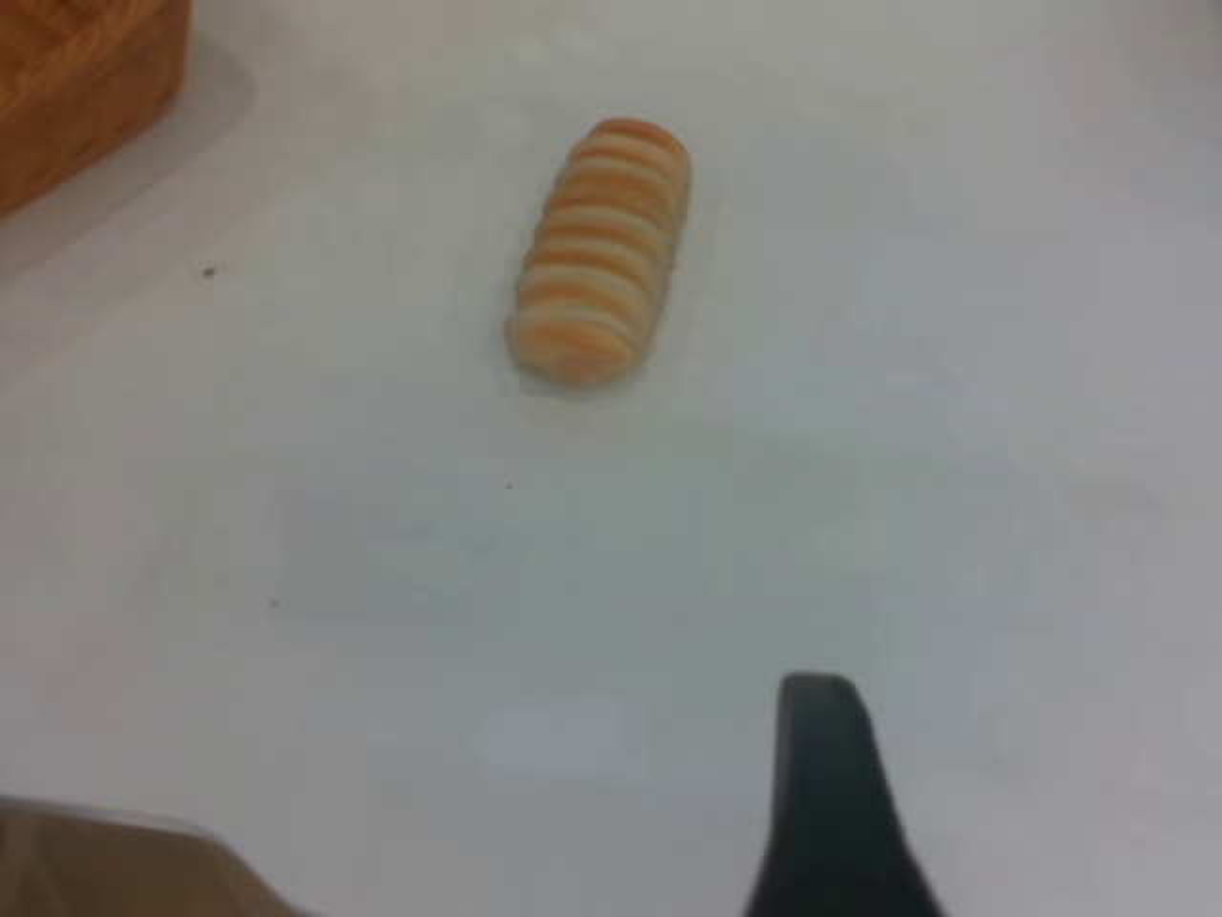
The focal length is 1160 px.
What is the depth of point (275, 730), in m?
0.43
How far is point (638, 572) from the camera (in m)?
0.47
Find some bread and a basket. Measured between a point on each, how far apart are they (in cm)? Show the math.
Bread: pixel (598, 251), depth ~ 50.1 cm
Basket: pixel (79, 86), depth ~ 49.9 cm
Offset in the image plane ~ 23.1 cm
Depth offset = 50.1 - 49.9 = 0.2 cm
Straight-line distance = sqrt(offset in the image plane**2 + depth offset**2) = sqrt(23.1**2 + 0.2**2) = 23.1 cm
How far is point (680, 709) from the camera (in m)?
0.44
